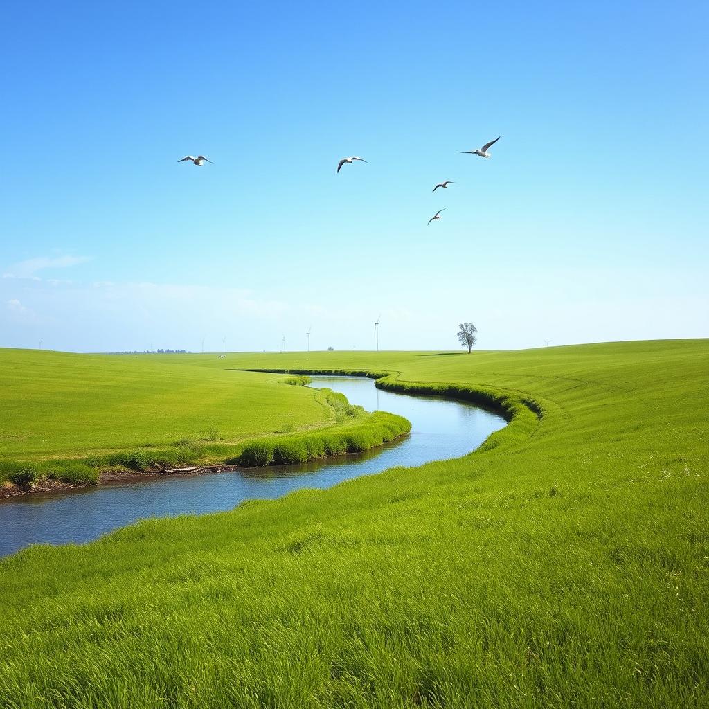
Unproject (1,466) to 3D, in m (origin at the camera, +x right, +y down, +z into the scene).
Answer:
(-19.24, 6.09, 28.64)

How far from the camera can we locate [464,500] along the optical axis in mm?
12812

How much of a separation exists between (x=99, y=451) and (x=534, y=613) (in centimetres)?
3434

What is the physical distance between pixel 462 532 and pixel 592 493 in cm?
346

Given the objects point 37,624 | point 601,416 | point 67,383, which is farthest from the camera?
point 67,383

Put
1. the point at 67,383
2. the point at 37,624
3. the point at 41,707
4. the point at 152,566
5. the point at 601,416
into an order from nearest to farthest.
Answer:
1. the point at 41,707
2. the point at 37,624
3. the point at 152,566
4. the point at 601,416
5. the point at 67,383

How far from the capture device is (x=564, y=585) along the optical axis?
5.76 m

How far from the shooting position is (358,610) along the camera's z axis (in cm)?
569

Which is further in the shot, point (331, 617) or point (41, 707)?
point (331, 617)

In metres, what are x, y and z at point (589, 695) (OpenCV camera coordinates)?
(1.69, 2.45, 3.78)

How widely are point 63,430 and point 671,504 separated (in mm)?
40402

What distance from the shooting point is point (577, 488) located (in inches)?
454

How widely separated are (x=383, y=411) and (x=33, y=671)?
52.0 meters

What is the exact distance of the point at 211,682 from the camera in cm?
450

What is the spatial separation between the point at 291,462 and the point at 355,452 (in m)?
5.94

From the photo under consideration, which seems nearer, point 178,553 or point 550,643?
point 550,643

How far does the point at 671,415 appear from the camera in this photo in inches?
980

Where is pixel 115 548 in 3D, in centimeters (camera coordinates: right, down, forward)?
(-702, 570, 1544)

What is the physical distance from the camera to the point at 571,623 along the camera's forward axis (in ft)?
15.9

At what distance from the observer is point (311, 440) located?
127ft

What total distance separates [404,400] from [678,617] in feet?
235

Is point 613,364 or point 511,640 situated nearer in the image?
point 511,640

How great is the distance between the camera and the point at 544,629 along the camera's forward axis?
4855 millimetres
